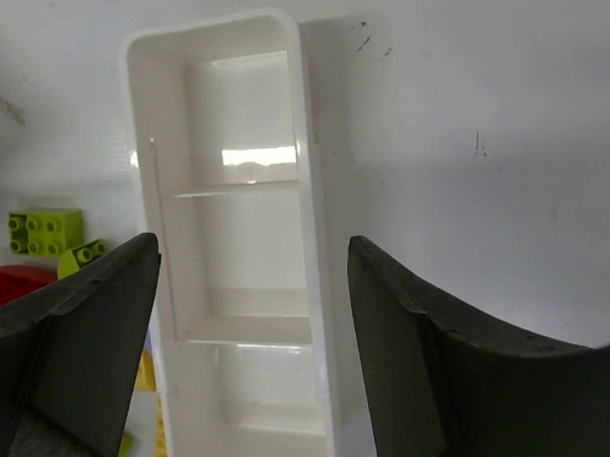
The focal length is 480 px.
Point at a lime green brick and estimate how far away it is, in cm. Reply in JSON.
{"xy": [44, 230], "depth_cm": 33.2}
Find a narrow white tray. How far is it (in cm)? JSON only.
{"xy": [214, 86], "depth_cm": 30.1}
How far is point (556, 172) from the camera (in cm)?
25.6
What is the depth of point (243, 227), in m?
0.306
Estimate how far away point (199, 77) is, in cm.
30.3
